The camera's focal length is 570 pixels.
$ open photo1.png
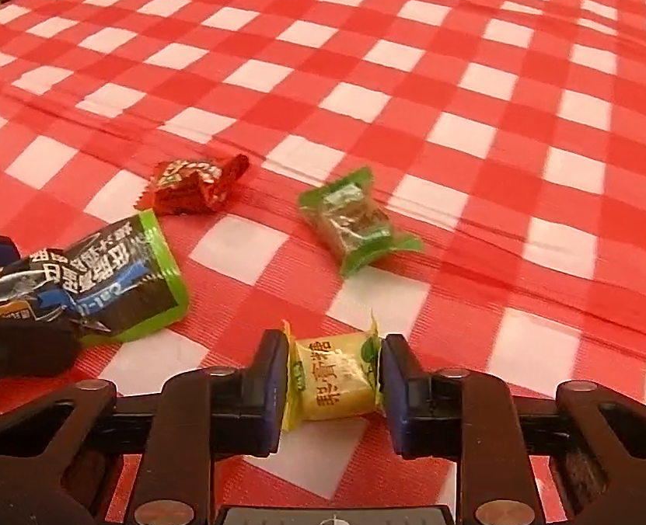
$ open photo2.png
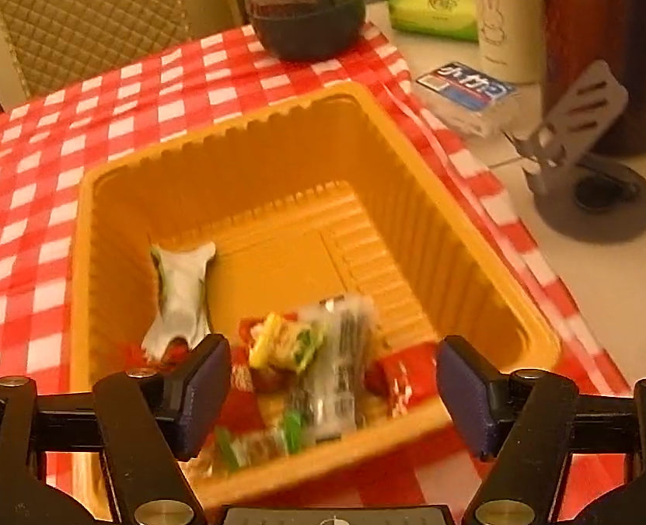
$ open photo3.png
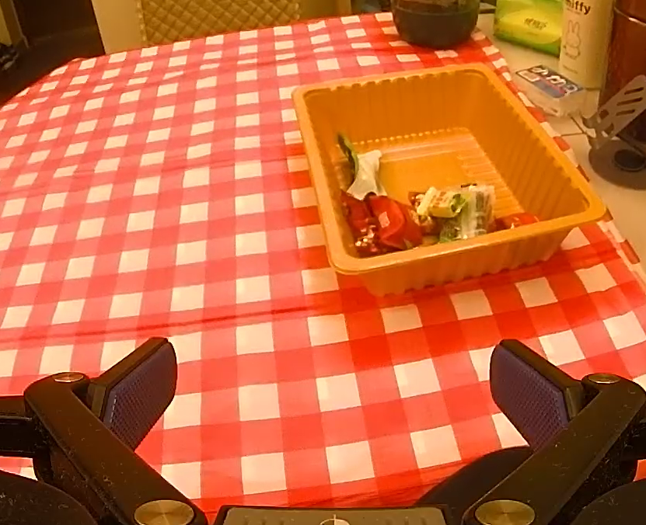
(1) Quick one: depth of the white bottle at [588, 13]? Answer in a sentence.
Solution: The distance between the camera and the white bottle at [588, 13] comes out to 58.9 centimeters.
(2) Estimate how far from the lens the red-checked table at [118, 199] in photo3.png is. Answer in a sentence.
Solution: The camera sees the red-checked table at [118, 199] in photo3.png at a depth of 57.6 centimeters.
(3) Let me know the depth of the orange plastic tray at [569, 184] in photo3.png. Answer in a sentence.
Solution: From where the picture was taken, the orange plastic tray at [569, 184] in photo3.png is about 43.3 centimeters away.
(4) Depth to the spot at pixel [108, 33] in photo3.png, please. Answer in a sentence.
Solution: In camera coordinates, the spot at pixel [108, 33] in photo3.png has a depth of 159.5 centimeters.
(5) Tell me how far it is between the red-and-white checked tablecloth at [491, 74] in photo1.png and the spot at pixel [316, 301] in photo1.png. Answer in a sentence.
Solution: Measured in 3D, the distance from the red-and-white checked tablecloth at [491, 74] in photo1.png to the spot at pixel [316, 301] in photo1.png is 17.6 centimeters.
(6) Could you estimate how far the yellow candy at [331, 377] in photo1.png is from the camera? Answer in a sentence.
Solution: The depth at the yellow candy at [331, 377] in photo1.png is 13.7 centimeters.
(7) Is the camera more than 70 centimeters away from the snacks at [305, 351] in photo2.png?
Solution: nope
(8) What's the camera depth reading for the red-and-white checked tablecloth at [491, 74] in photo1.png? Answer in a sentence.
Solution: From where the picture was taken, the red-and-white checked tablecloth at [491, 74] in photo1.png is about 29.0 centimeters away.
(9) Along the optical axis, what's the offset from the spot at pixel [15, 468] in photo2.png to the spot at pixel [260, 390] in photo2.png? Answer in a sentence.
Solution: Behind the spot at pixel [15, 468] in photo2.png, at a greater camera distance, sits the spot at pixel [260, 390] in photo2.png, by 24.1 centimeters.
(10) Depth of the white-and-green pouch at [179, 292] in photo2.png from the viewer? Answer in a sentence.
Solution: The white-and-green pouch at [179, 292] in photo2.png appears at a camera distance of 34.3 centimeters.
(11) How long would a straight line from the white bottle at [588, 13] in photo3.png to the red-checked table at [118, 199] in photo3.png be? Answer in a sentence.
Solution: Between the white bottle at [588, 13] in photo3.png and the red-checked table at [118, 199] in photo3.png, the distance is 57.4 centimeters.
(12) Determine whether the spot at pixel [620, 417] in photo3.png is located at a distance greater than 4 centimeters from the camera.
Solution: yep
